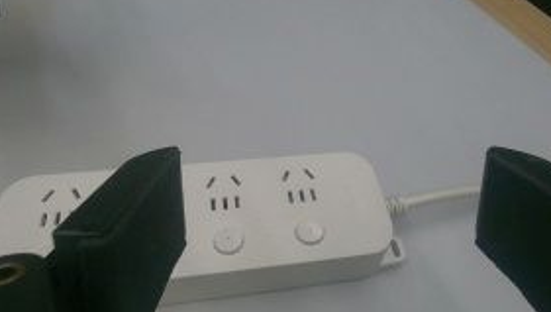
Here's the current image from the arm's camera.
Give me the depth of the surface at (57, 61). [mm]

331mm

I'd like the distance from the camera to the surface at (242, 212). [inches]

9.0in

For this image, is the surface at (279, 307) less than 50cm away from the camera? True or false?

true

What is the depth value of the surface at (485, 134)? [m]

0.318m

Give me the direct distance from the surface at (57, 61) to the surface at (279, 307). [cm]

25.2cm

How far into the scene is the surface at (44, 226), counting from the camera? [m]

0.213m

